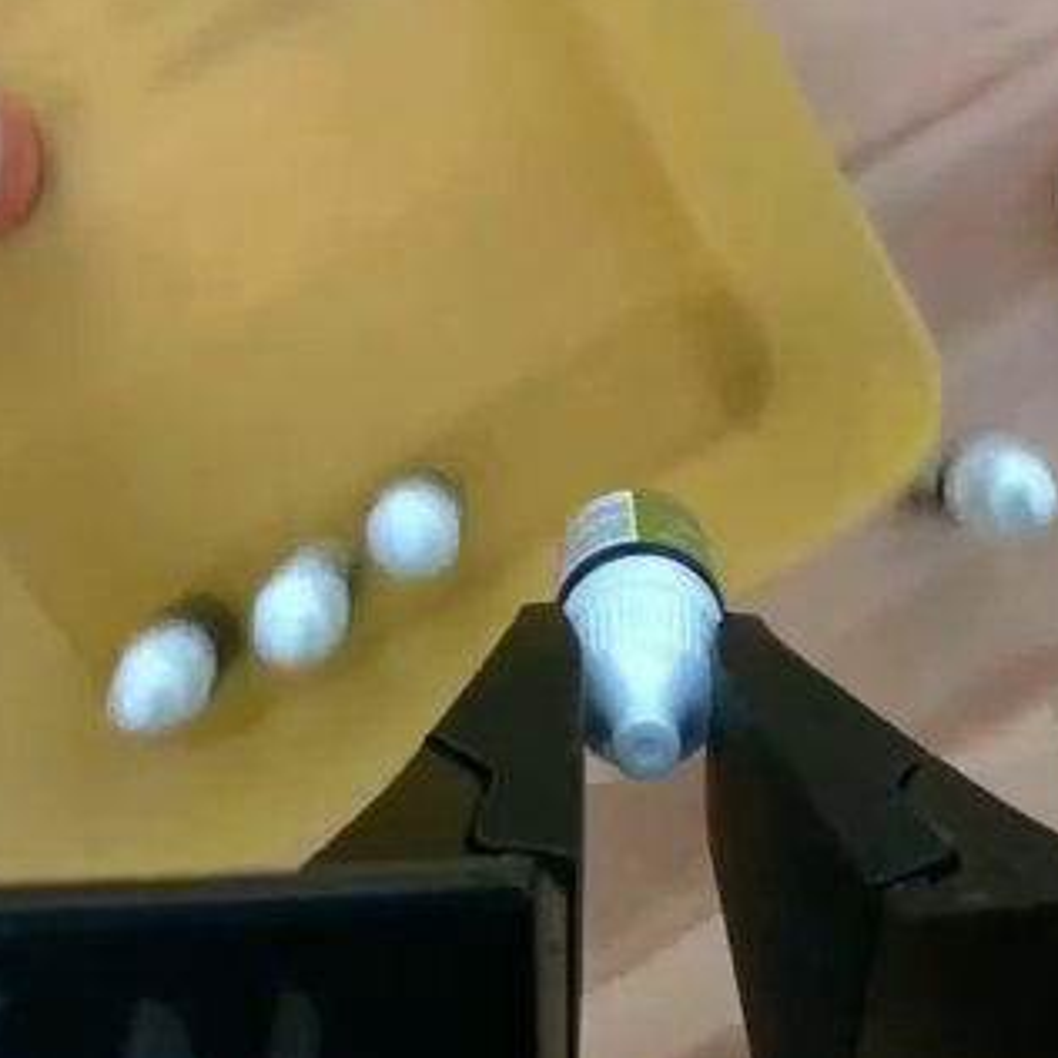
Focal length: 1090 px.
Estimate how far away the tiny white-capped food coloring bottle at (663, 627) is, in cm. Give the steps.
True size ≈ 1.4 cm
Opposite edges: (577, 645), (722, 616)
Size in pixels = sqrt((722 - 577)^2 + (645 - 616)^2) = 148 px
Depth = focal length * true size / size in pixels = 1090 * 1.4 / 148 = 10.3 cm
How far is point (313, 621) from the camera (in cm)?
19.7
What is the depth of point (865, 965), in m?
0.061
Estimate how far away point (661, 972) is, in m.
0.257
